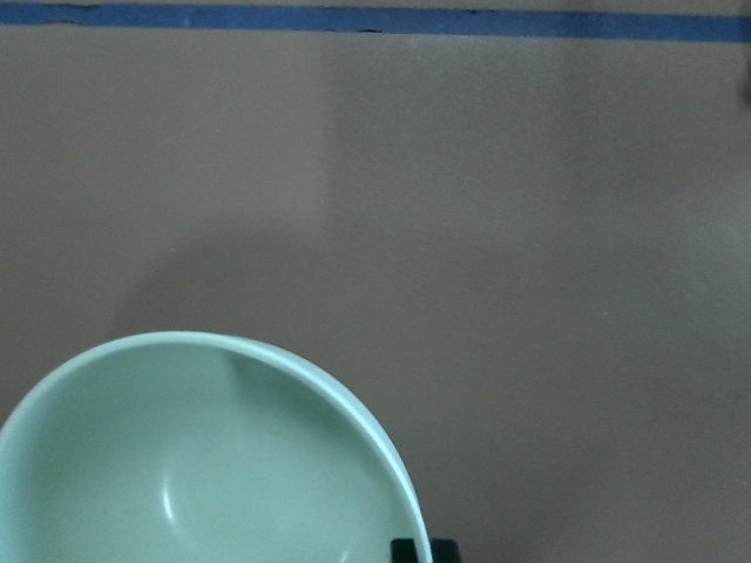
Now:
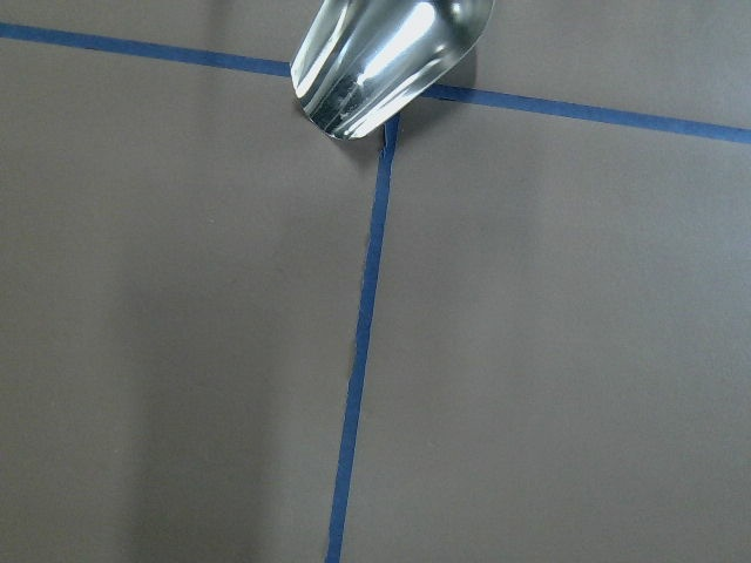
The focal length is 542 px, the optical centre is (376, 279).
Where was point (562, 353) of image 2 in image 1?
out of view
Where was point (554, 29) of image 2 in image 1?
out of view
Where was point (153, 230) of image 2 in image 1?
[505, 336]
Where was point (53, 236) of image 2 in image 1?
[337, 356]
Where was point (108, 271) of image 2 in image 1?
[434, 411]
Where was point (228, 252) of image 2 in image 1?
[643, 368]
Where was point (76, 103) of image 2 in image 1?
[357, 129]
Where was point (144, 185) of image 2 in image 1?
[485, 260]
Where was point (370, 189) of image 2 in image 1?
out of view
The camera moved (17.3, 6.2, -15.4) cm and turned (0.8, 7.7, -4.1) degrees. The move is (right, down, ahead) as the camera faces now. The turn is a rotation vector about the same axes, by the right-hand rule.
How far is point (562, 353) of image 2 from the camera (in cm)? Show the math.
Same point in image 1: out of view, so can't triangulate
Depth by eye ≈ 37.9 cm
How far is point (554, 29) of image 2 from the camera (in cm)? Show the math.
Same point in image 1: out of view, so can't triangulate
Depth by eye ≈ 38.2 cm
